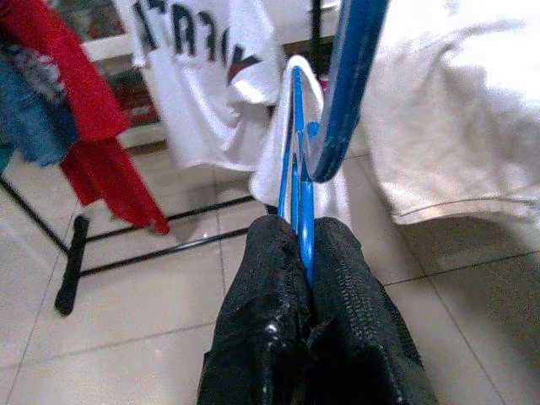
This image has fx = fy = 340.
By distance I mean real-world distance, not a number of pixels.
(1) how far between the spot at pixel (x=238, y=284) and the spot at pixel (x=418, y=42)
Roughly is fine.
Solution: 0.34m
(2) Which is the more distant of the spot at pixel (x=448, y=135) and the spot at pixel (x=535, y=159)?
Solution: the spot at pixel (x=448, y=135)
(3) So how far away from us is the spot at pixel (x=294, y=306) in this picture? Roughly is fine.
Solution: 0.06m
